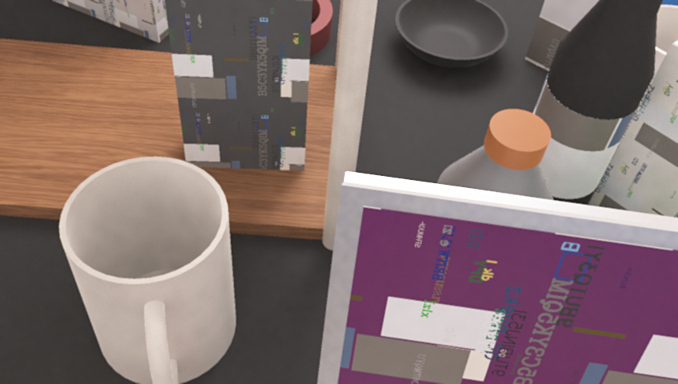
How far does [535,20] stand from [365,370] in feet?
1.651

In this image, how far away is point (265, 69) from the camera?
457mm

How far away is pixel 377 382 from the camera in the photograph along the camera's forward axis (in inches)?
12.32

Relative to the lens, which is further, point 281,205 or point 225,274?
point 281,205

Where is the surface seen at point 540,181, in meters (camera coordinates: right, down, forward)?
(0.103, -0.006, 0.362)

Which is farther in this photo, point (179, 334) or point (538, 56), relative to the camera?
point (538, 56)

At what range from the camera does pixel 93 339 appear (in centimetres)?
44.1

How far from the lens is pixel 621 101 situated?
427mm

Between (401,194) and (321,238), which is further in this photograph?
(321,238)

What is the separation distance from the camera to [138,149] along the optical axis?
0.534 meters

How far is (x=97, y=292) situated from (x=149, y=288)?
31mm

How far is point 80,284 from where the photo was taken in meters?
0.366

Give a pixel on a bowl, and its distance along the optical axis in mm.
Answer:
(451, 30), 677 mm

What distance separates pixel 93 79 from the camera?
22.90 inches

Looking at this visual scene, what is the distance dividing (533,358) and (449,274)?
58 millimetres

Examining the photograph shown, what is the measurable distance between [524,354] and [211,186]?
190 millimetres

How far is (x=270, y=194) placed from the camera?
0.513 metres

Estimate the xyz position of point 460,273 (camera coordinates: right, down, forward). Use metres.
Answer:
(0.047, 0.031, 0.270)
